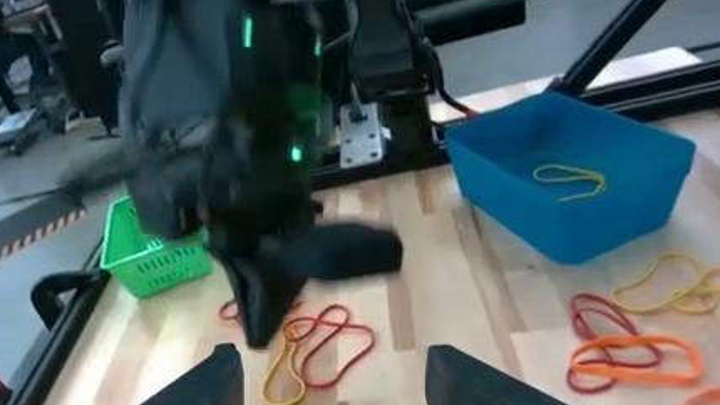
The blue basket located at [548, 131] is approximately 20.6 centimeters in width.
